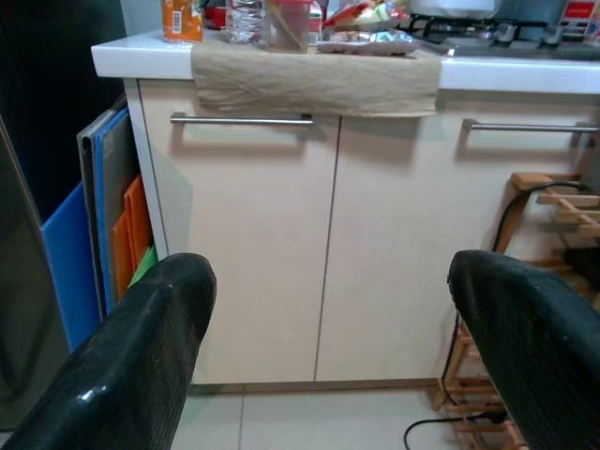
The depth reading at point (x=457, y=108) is 56.5 cm.
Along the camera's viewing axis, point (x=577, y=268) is 67.3 cm out.
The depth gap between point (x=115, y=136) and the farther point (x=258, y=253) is 17.7 cm.
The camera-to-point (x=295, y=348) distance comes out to 84.9 cm.
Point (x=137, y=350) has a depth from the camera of 6.1 cm.
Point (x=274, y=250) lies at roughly 69.6 cm from the camera.
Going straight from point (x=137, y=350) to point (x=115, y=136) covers 53.4 cm.
